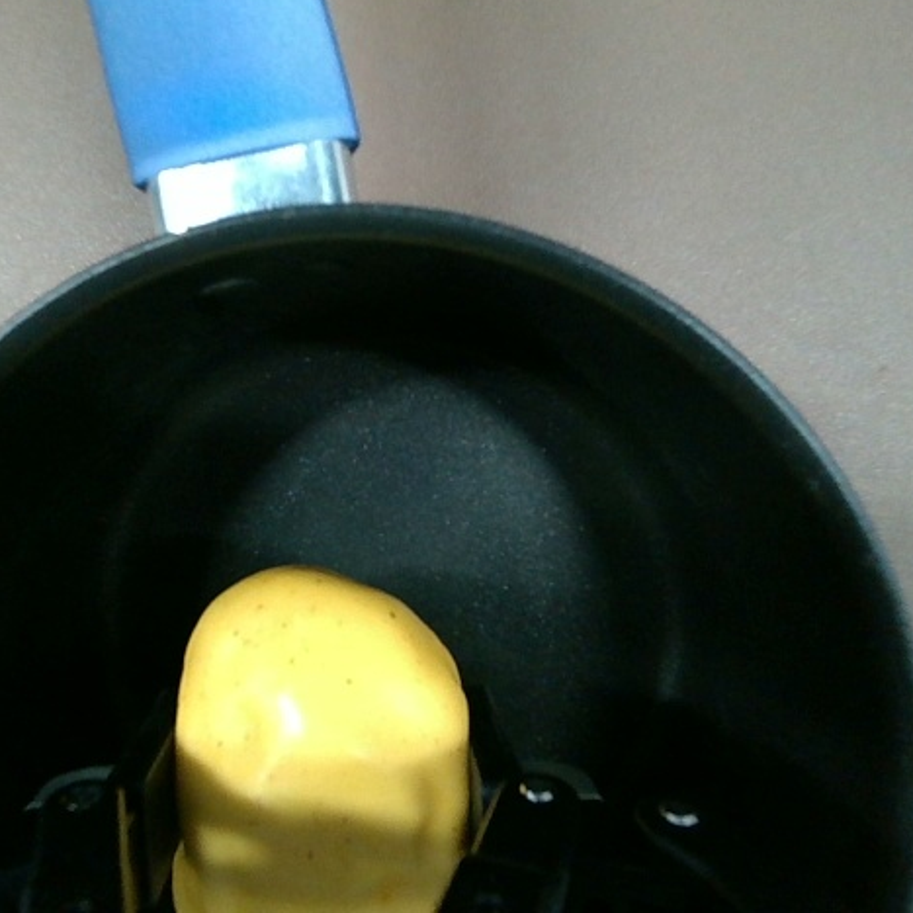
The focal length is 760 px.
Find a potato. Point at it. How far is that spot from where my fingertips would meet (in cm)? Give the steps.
Where the fingertips would meet: at (326, 722), depth ≈ 16.4 cm
Potato: at (321, 712), depth ≈ 13.2 cm
Ahead = object depth - fingertip depth = 13.2 - 16.4 = -3.2 cm
Right of the fingertips ≈ 0.1 cm
Down from the fingertips ≈ -1.3 cm
Total distance = sqrt(ahead^2 + right^2 + down^2) = sqrt((-3.2)^2 + 0.1^2 + (-1.3)^2) = 3.5 cm
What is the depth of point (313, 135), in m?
0.116
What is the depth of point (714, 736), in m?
0.161
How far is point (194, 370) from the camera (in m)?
0.176
